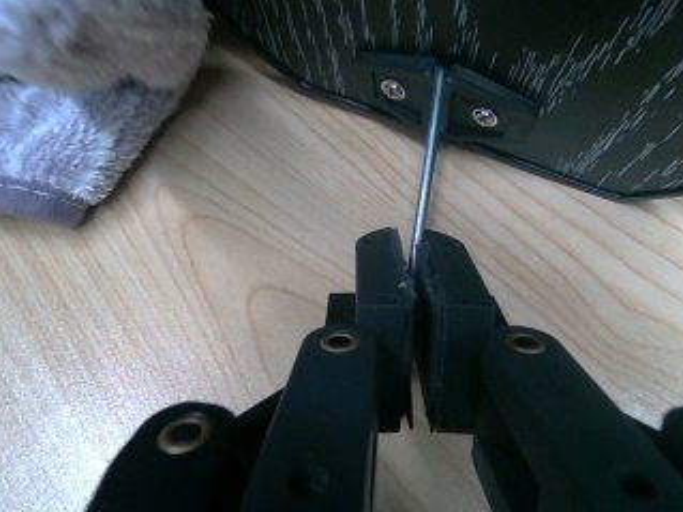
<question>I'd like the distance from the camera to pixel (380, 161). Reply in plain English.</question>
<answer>It's 135 mm away.</answer>
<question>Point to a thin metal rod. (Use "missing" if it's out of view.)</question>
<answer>(427, 159)</answer>
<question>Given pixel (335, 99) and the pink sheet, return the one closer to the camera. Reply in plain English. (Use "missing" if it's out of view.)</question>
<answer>missing</answer>
